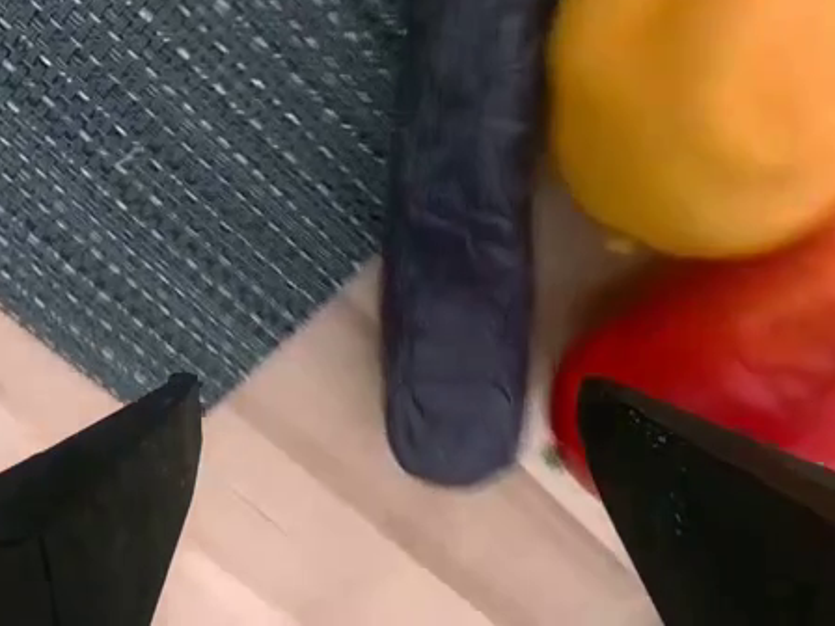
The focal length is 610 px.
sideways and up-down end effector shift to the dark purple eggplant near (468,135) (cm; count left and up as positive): (-1.3, +4.4)
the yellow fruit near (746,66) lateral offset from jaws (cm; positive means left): -4.7
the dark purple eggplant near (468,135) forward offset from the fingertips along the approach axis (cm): 1.8
